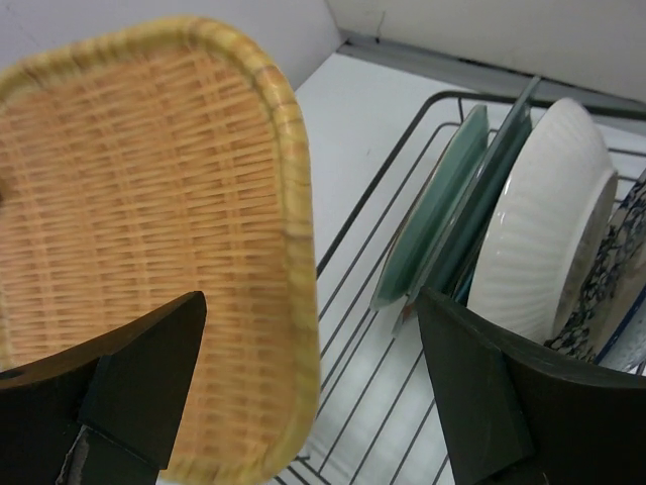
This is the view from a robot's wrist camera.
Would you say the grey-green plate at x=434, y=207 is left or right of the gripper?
Right.
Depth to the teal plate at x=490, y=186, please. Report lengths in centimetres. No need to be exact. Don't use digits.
Twenty-three centimetres.
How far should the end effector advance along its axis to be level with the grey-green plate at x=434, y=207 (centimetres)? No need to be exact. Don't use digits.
Eleven centimetres.
